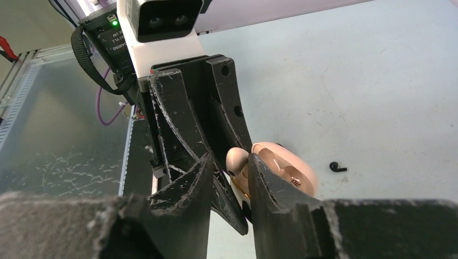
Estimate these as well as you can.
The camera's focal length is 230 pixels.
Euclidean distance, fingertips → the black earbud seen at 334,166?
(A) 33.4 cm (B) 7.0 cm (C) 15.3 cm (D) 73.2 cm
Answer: (A) 33.4 cm
